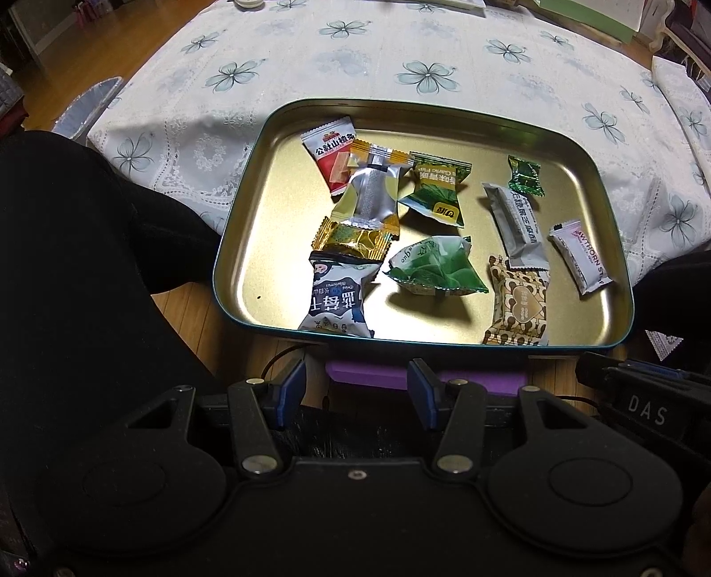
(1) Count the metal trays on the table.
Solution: One tray
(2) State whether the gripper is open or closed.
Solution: The gripper is open.
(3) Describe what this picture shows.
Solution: A black gripper with blue-tipped jaws is in front of a gold-coloured tray holding assorted wrapped snacks, on a table with a white floral cloth.
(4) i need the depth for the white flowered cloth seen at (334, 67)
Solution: 13.4 inches
